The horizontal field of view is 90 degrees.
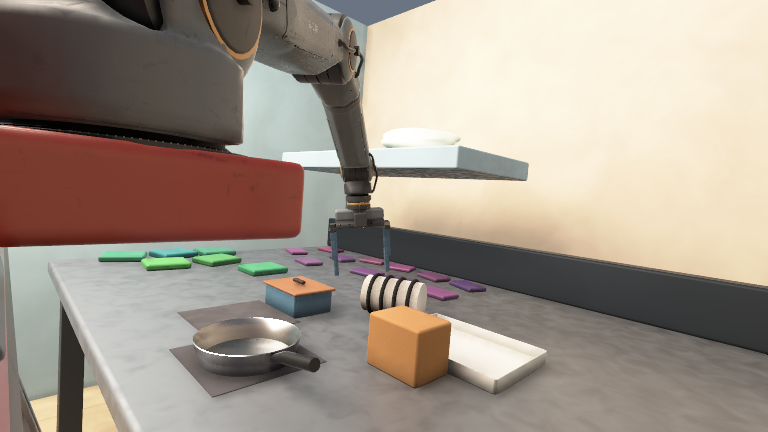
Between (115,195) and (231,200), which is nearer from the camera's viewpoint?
(115,195)

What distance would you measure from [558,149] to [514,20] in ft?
2.65

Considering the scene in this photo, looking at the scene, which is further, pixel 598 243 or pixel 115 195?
pixel 598 243

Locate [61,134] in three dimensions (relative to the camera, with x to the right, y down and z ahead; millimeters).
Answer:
(-139, -35, 165)

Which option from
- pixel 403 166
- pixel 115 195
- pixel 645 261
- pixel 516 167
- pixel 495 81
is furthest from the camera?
pixel 495 81

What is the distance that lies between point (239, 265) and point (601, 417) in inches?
49.32

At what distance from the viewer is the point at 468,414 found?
24.07 inches

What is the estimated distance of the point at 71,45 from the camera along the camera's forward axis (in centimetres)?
17.0

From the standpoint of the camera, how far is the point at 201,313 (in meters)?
0.97

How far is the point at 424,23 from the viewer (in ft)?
8.77

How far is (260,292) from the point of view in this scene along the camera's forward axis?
1.21 metres

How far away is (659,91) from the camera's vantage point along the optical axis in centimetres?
171.1

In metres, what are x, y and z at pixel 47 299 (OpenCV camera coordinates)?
(-1.624, 0.403, 1.858)

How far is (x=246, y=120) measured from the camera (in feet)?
8.08

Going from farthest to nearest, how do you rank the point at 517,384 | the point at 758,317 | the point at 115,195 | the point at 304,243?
the point at 304,243 > the point at 758,317 > the point at 517,384 > the point at 115,195

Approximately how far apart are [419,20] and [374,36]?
46.1 centimetres

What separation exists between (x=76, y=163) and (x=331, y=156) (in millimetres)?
1613

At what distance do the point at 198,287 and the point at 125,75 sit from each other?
1173 mm

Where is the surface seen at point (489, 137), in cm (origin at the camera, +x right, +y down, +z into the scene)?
(63.2, -47.0, 230.4)

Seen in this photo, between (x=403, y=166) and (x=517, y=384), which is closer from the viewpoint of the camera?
(x=517, y=384)

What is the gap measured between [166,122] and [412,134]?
4.994ft

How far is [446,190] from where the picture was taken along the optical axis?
2.52m

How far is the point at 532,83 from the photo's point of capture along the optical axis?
2.12 m
